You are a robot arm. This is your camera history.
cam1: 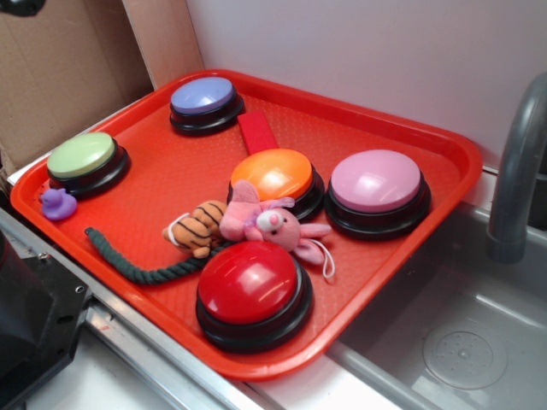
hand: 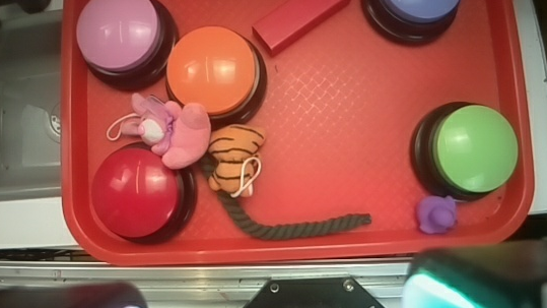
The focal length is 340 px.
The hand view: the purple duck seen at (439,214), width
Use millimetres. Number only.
33
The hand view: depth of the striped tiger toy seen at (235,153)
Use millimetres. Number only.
271
